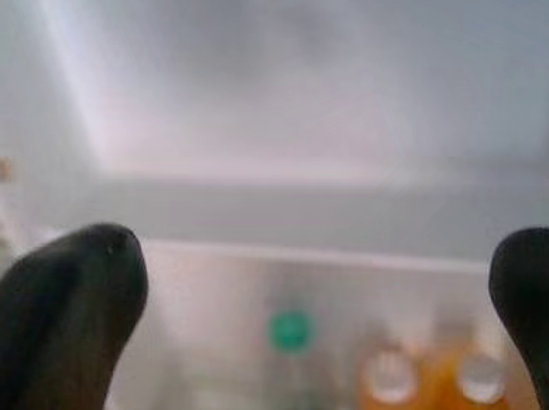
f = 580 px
Input: What does the white cap at x=481, y=375 measure across?
Output: 32 millimetres
Input: What's the distance to the white cap at x=481, y=375 from the camera position?
Output: 418 millimetres
Input: Compute the depth of the green cap at x=290, y=328 in camera coordinates.
Output: 447 millimetres
